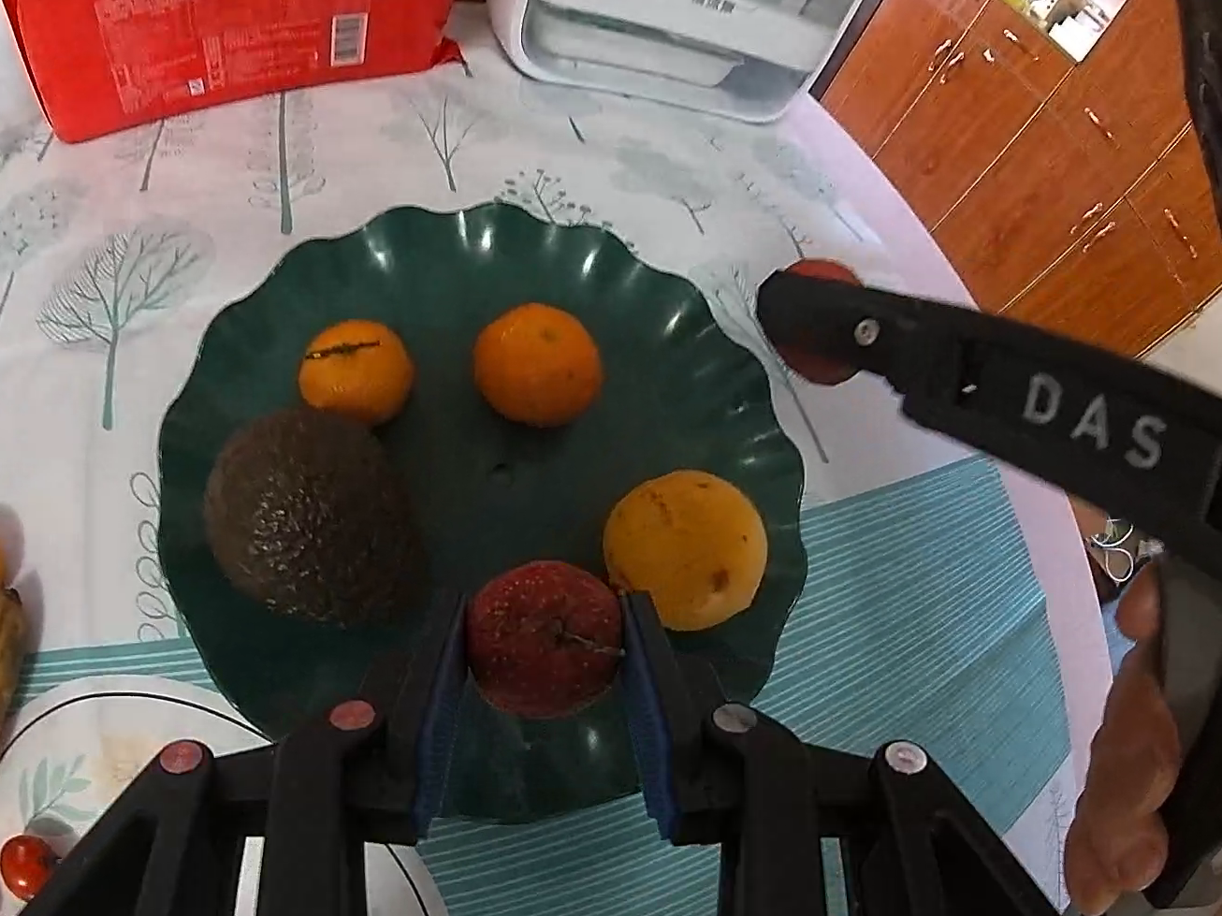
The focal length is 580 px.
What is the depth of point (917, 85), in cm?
122.3
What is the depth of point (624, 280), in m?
0.247
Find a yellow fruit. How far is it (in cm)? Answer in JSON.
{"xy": [683, 547], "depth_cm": 16.7}
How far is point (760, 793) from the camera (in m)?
0.061
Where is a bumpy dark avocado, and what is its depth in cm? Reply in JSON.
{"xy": [309, 518], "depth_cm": 14.3}
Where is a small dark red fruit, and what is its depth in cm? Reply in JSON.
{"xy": [541, 637], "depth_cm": 10.3}
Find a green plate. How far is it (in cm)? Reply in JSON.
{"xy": [386, 258], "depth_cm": 22.6}
